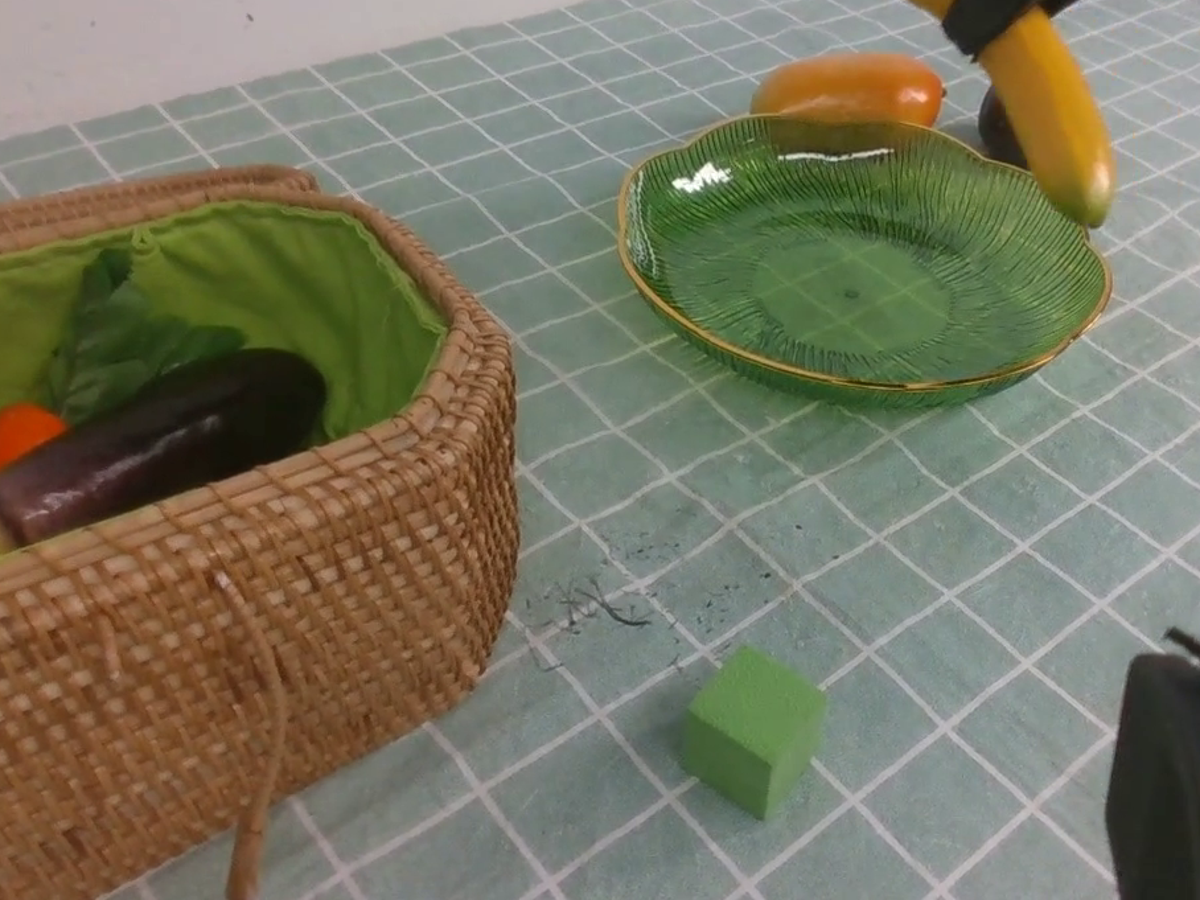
the small green cube broader than 2.2 centimetres
(Y/N)
Answer:
Y
Need depth of the small green cube from the camera. Answer in cm. Digits only.
Answer:
39.0
What is the depth value of the wicker basket? Answer in cm. Digits only.
Answer:
32.1
Estimate how far the eggplant at (222, 415) lies from the wicker basket at (152, 670) in the physical scene. Answer in cm. Digits only.
Answer:
11.8
